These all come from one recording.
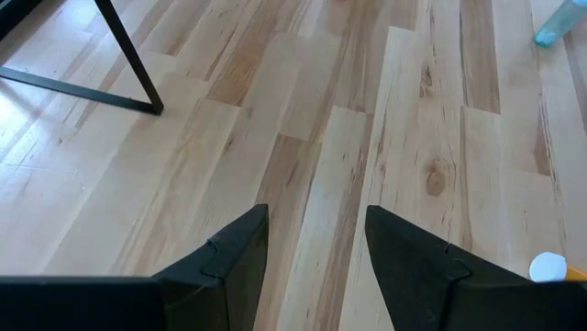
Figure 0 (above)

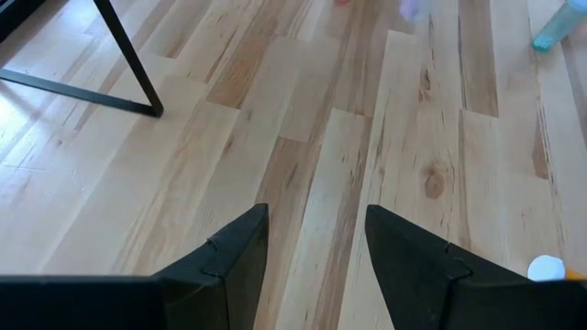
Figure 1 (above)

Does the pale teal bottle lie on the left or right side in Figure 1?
Right.

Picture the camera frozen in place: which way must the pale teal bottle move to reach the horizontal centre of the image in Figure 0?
Left.

